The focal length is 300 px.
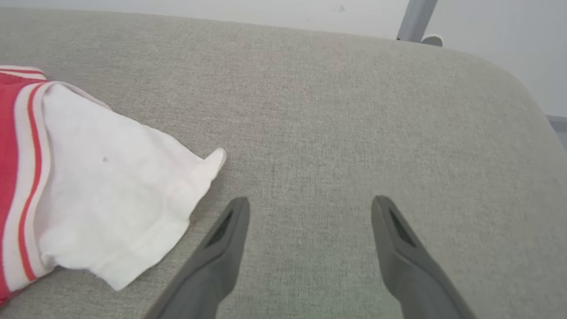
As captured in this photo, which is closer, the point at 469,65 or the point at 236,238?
the point at 236,238

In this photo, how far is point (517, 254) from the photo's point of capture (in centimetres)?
19.3

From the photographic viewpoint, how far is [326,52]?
0.999ft

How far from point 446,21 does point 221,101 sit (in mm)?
471

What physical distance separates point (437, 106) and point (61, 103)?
289 mm

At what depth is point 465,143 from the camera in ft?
0.813

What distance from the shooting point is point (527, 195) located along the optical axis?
22.3 centimetres

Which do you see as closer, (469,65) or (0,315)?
(0,315)

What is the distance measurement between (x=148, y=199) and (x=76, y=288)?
6.0 cm

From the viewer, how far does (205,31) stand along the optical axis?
12.22 inches

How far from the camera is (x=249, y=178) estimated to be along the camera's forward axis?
0.681 ft

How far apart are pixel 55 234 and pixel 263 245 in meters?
0.113

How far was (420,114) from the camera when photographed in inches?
10.32

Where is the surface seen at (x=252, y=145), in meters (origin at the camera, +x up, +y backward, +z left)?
(0.010, -0.223, 0.022)

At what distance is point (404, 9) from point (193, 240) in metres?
0.465

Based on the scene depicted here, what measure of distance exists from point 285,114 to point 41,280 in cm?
18.7

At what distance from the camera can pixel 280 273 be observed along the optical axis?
0.579 ft

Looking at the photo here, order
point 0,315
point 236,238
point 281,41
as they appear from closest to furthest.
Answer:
point 236,238 → point 0,315 → point 281,41

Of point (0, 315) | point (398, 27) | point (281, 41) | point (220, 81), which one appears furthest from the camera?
point (398, 27)

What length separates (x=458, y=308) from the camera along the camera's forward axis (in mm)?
64

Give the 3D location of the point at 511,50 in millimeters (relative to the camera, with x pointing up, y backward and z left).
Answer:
(217, -553, -451)

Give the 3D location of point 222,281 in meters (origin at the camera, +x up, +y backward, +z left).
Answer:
(-0.033, -0.082, 0.016)
